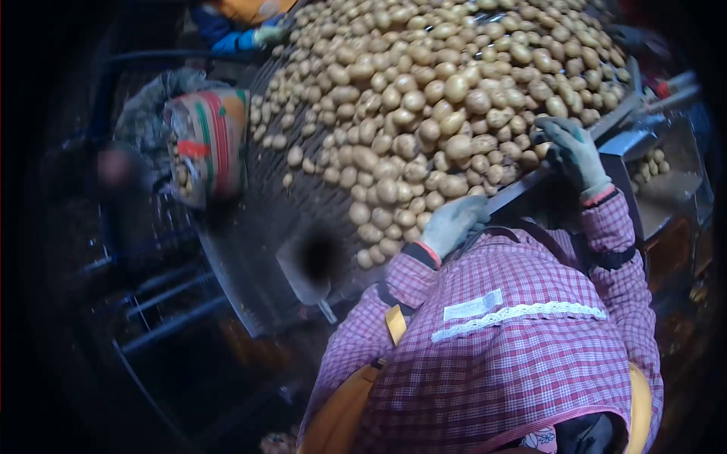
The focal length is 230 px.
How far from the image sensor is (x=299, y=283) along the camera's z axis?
77.6 cm

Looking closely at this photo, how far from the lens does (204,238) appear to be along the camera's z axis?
1154 mm

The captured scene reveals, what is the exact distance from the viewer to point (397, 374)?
18.0 cm

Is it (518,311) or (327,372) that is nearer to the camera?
(518,311)

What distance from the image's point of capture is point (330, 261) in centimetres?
71.7

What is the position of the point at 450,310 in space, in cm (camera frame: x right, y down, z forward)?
(8.1, 8.6, 23.5)

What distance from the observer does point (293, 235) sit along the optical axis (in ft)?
2.55

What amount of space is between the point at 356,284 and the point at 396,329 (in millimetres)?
406

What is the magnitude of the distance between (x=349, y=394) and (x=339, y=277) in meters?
0.52

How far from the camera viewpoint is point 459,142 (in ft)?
1.40

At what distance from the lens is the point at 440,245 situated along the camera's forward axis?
14.54 inches

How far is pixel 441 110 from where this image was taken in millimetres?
424

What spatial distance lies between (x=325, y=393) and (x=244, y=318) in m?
1.23

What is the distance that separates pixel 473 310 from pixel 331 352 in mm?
222

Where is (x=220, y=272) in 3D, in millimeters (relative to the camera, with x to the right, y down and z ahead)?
(-945, 240, 1162)

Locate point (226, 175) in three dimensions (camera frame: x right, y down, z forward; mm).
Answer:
(-527, -200, 677)

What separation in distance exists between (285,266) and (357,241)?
32.1cm

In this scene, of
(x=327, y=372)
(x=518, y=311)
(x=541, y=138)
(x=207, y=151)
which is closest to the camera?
(x=518, y=311)

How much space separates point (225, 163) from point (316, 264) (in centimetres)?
47.9

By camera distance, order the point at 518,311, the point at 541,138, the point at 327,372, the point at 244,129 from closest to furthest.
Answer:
the point at 518,311 → the point at 327,372 → the point at 541,138 → the point at 244,129

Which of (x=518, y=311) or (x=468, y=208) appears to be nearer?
(x=518, y=311)

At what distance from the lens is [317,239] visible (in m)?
0.73

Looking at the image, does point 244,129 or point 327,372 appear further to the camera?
point 244,129
